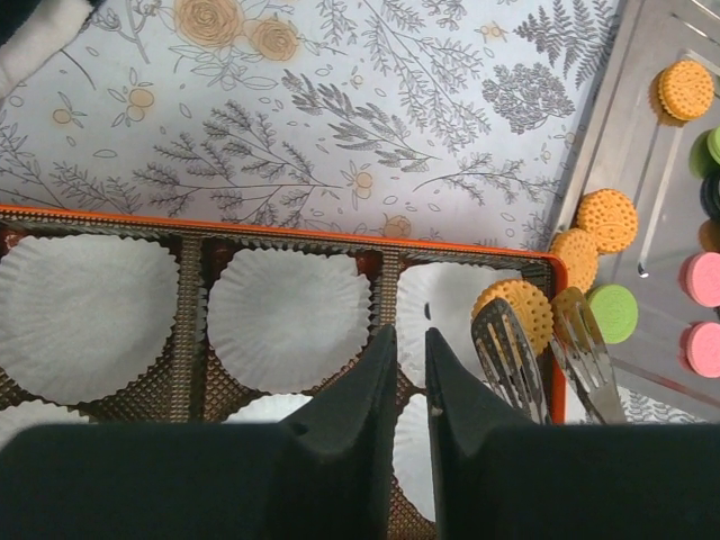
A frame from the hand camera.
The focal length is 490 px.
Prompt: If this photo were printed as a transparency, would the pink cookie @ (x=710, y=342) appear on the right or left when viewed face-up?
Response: right

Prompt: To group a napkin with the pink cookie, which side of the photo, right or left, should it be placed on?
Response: right

